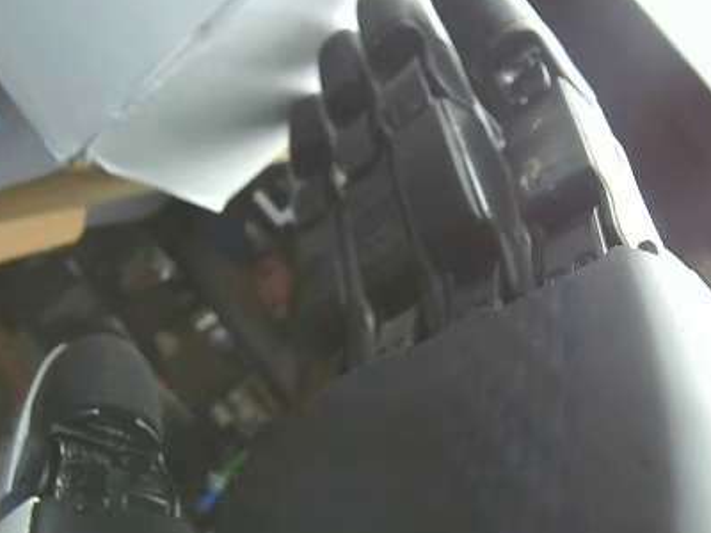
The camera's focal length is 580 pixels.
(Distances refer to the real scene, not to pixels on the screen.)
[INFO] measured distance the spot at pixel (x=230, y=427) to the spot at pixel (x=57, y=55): 2.274 metres
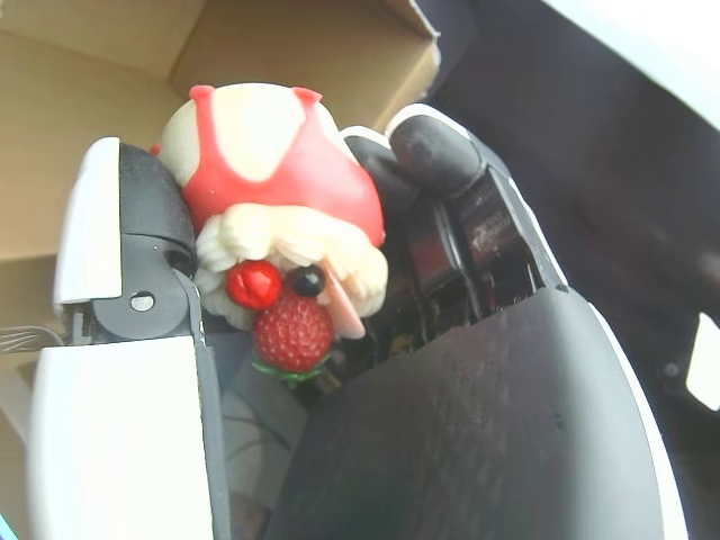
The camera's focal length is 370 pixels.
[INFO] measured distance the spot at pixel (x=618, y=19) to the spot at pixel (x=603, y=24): 0.015 metres
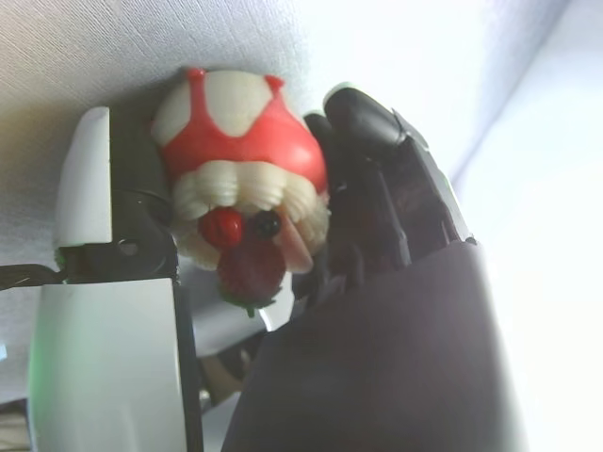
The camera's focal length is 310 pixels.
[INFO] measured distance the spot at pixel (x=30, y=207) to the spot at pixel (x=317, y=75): 0.127 metres
